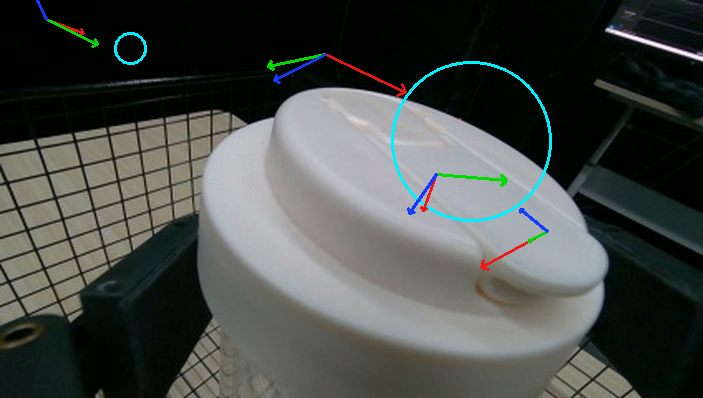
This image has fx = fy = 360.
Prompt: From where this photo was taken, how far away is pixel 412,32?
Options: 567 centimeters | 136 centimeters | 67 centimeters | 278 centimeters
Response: 136 centimeters

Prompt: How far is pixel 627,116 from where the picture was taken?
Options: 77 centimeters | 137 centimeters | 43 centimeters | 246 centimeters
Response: 137 centimeters

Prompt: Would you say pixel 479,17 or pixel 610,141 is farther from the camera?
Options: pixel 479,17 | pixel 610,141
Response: pixel 610,141

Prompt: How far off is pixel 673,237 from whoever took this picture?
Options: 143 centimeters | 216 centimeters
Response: 143 centimeters

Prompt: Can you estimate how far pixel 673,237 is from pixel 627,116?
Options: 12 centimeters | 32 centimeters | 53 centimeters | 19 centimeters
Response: 53 centimeters

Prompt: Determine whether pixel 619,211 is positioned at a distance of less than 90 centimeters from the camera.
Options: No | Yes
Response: No

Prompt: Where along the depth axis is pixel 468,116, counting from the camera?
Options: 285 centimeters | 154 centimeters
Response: 154 centimeters

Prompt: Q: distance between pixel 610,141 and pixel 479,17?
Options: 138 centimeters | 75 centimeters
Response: 75 centimeters

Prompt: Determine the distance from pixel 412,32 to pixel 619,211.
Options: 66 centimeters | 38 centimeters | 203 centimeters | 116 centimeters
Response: 116 centimeters

